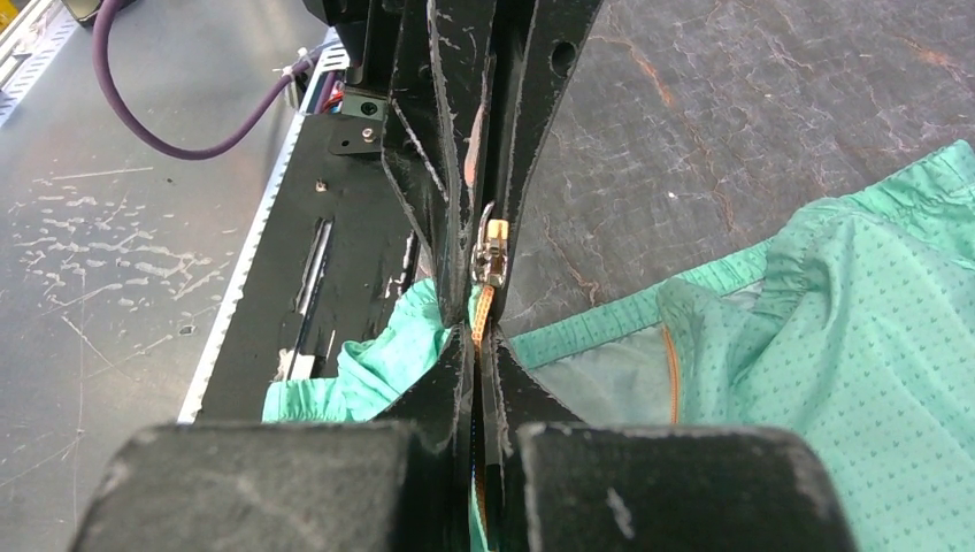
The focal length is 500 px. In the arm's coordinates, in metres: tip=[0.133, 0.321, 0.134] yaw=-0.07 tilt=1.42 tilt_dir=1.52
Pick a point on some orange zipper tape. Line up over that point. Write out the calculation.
Orange zipper tape: pixel (482, 311)
Spot straight below the gripper: (479, 333)
Offset right in the picture ≈ 0.003 m
Offset up in the picture ≈ -0.001 m
Picture right, in the arm's axes = (cos(yaw), sin(yaw)) = (cos(-0.07), sin(-0.07)) = (0.998, -0.070)
Picture up, in the arm's axes = (-sin(yaw), cos(yaw)) = (0.070, 0.998)
Move = offset right × picture right + offset up × picture up = 0.003 × (0.998, -0.070) + (-0.001) × (0.070, 0.998) = (0.003, -0.001) m
New position = tip + move = (0.133, 0.321) + (0.003, -0.001) = (0.136, 0.320) m
Length of the move = √(0.003² + (-0.001)²) = 0.003 m
Lined up already (within 0.02 m)? 0.003 < 0.02, so yes
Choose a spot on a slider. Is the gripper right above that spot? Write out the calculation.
Slider: pixel (492, 255)
Spot straight below the gripper: (479, 333)
Offset right in the picture ≈ 0.007 m
Offset up in the picture ≈ 0.011 m
Picture right, in the arm's axes = (cos(yaw), sin(yaw)) = (cos(-0.07), sin(-0.07)) = (0.998, -0.070)
Picture up, in the arm's axes = (-sin(yaw), cos(yaw)) = (0.070, 0.998)
Move = offset right × picture right + offset up × picture up = 0.007 × (0.998, -0.070) + 0.011 × (0.070, 0.998) = (0.008, 0.010) m
New position = tip + move = (0.133, 0.321) + (0.008, 0.010) = (0.141, 0.331) m
Length of the move = √(0.008² + 0.010²) = 0.013 m
Lined up (within 0.02 m)? 0.013 < 0.02, so yes
